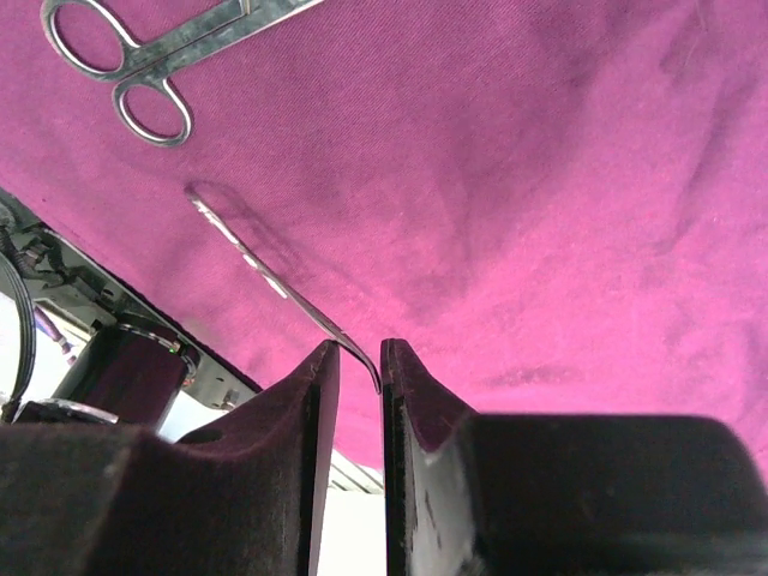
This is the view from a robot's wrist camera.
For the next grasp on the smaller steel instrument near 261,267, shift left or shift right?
The answer is left.
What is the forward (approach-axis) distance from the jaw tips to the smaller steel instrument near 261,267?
About 70 mm along the axis.
